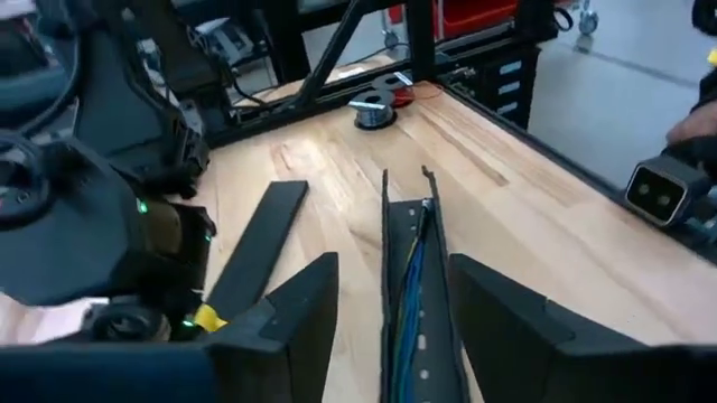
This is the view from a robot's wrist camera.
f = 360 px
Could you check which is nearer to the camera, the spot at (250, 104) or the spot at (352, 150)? The nearer one is the spot at (352, 150).
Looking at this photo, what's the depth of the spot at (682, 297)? 0.272 m or so.
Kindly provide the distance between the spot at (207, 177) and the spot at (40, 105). Somewhere around 2.077 m.
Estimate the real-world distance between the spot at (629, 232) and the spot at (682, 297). I get 0.070 m.
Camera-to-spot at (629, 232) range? Approximately 0.325 m.
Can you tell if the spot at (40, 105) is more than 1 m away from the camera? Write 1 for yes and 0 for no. 1
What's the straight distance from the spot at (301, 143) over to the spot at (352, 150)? Just about 0.087 m.
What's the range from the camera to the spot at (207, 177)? Looks like 0.522 m.
